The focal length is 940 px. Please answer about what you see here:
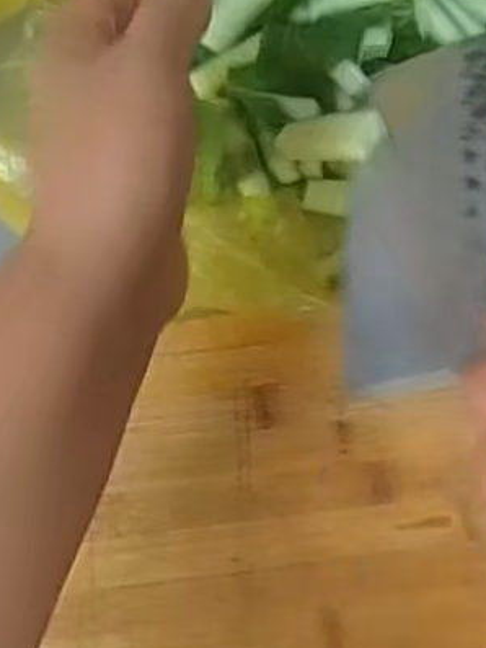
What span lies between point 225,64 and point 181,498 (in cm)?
21.4

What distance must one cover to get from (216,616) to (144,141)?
0.212m

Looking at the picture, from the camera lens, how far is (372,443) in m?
0.416

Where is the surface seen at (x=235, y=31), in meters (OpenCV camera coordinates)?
(-0.003, -0.145, 0.470)

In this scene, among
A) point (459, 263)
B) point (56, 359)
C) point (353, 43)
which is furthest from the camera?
point (353, 43)

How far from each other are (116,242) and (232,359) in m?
0.163

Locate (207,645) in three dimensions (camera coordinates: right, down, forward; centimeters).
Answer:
(-1.4, 13.5, 39.5)

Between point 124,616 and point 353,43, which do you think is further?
point 353,43

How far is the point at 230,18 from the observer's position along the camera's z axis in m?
0.469

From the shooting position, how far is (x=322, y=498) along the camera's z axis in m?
0.411

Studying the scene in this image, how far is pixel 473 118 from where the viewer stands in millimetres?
356

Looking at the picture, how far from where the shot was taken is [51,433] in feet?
0.857

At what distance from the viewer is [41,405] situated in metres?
0.260

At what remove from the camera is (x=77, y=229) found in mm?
275

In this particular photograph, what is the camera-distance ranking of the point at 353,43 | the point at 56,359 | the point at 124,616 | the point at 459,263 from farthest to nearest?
the point at 353,43 → the point at 124,616 → the point at 459,263 → the point at 56,359

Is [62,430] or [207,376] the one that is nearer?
[62,430]

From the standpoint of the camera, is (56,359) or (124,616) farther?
(124,616)

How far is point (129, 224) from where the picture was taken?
28.1cm

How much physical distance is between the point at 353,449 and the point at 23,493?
7.64 inches

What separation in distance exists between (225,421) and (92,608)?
0.315 ft

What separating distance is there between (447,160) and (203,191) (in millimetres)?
159

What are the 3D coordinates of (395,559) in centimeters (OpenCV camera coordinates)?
(6.6, 10.2, 40.0)

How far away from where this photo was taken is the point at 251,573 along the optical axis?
403mm
